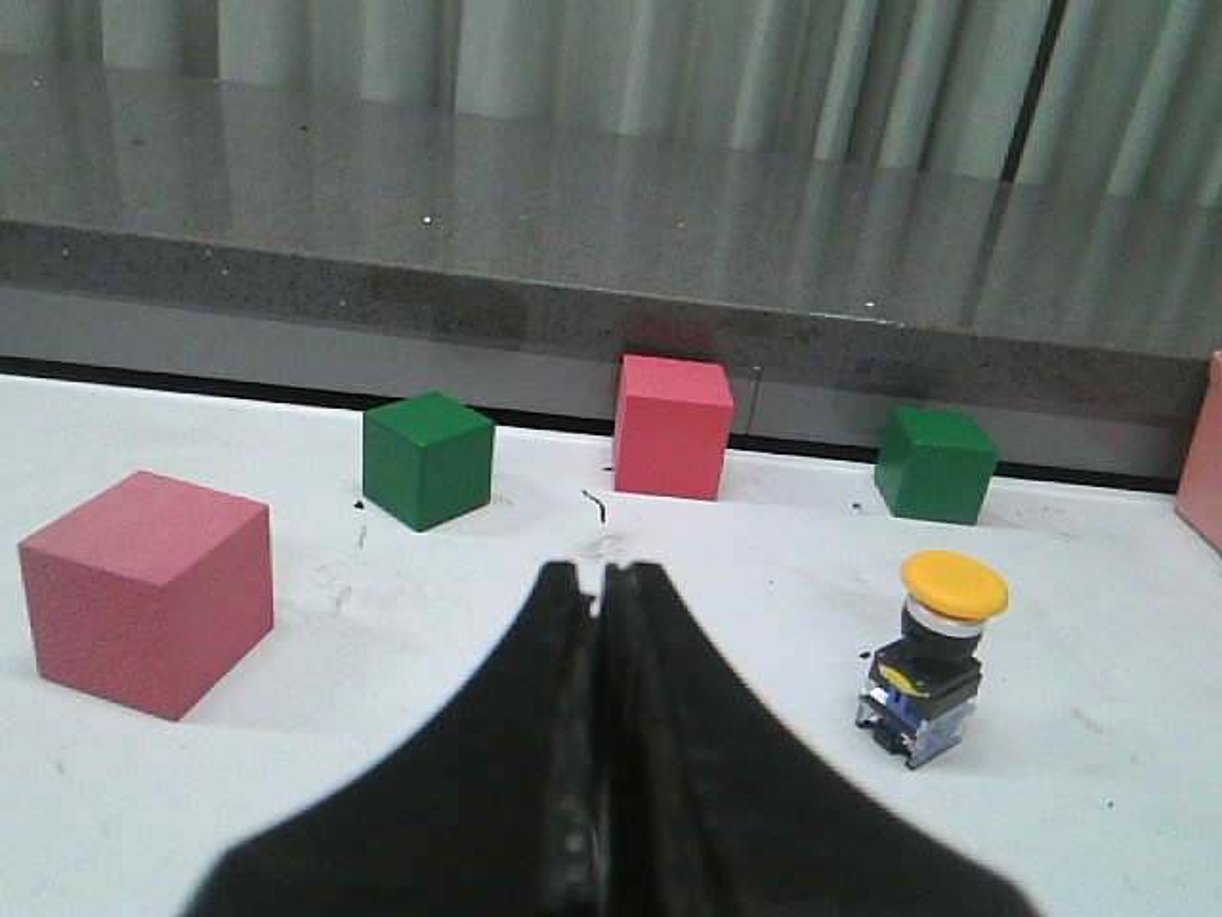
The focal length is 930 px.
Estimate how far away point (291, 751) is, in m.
0.329
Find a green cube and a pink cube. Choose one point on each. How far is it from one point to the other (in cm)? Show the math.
Green cube: at (426, 440), depth ~ 44.9 cm
Pink cube: at (146, 581), depth ~ 31.2 cm
Offset across the image ~ 7.8 cm
Depth offset = 44.9 - 31.2 = 13.7 cm
Distance = sqrt(offset across the image**2 + depth offset**2) = sqrt(7.8**2 + 13.7**2) = 15.8 cm
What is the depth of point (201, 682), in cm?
34.5
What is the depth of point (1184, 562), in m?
0.529
